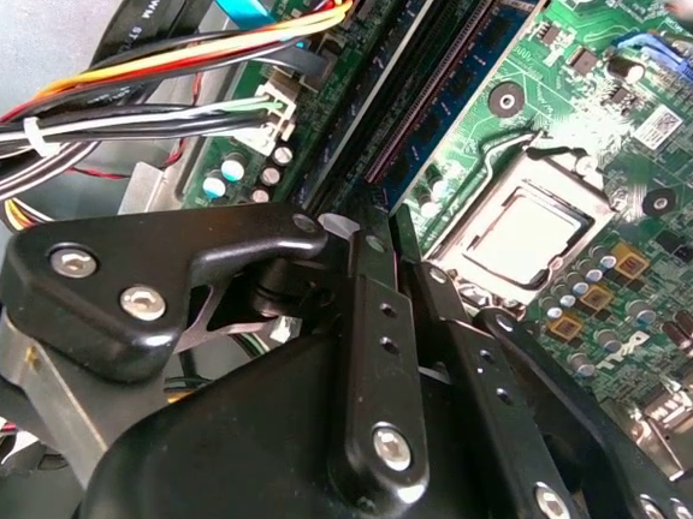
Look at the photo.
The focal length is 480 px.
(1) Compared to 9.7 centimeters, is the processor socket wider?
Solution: no
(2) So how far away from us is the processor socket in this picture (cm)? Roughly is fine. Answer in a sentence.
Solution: I'd estimate 17 centimeters.
